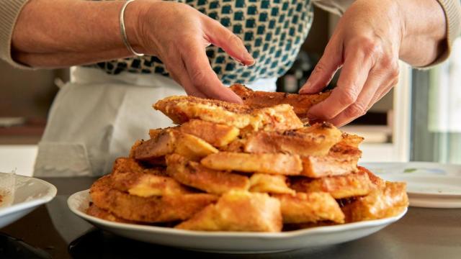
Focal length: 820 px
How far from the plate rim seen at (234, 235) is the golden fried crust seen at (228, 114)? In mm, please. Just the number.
138
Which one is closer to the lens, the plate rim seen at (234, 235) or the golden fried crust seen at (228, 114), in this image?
plate rim
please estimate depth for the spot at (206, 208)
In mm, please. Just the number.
653
